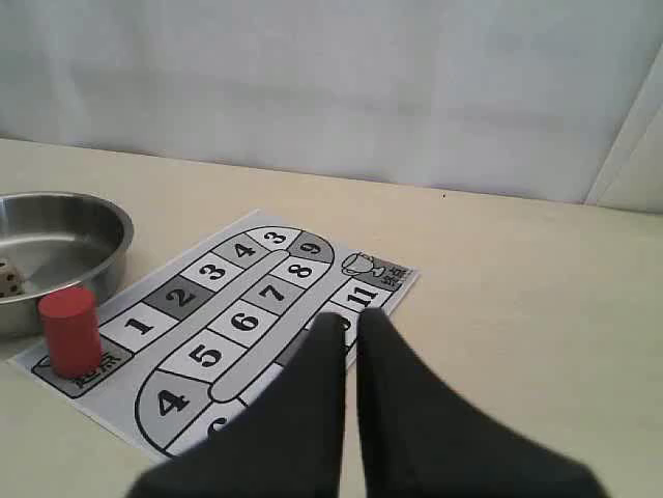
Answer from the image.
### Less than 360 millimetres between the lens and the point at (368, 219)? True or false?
false

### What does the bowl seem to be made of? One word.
Metal

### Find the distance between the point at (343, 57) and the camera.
~622 millimetres

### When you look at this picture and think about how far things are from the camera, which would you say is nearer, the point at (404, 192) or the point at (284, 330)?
the point at (284, 330)

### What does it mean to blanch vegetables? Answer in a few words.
Boil briefly, then chill quickly

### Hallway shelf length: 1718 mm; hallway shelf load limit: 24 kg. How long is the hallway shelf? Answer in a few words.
1718 mm

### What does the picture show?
A numbered board game sheet lies on a light table beside a red cylinder and a metal bowl holding a die, with dark gripper fingers in the foreground.

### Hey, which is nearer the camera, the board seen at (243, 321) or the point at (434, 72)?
the board seen at (243, 321)

